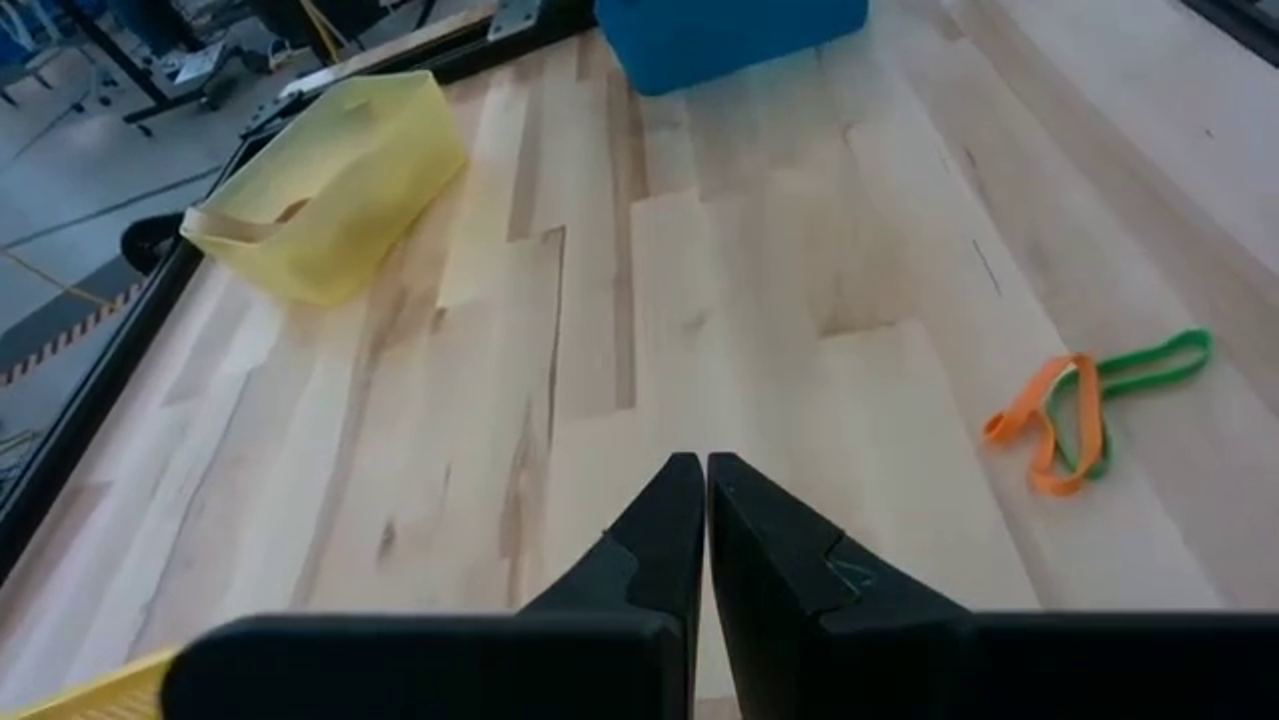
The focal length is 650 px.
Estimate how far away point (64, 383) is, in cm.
238.1
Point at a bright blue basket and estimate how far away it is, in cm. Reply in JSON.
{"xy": [686, 41], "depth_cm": 44.4}
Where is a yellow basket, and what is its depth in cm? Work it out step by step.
Location: (304, 221)
Edge pixels: (244, 274), (445, 102)
Size in pixels = √((445 - 244)² + (274 - 102)²) = 265 px
True size ≈ 18.8 cm
Depth = focal length × true size / size in pixels = 650 × 18.8 / 265 = 46.1 cm
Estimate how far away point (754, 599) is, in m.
0.07
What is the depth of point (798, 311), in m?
0.31
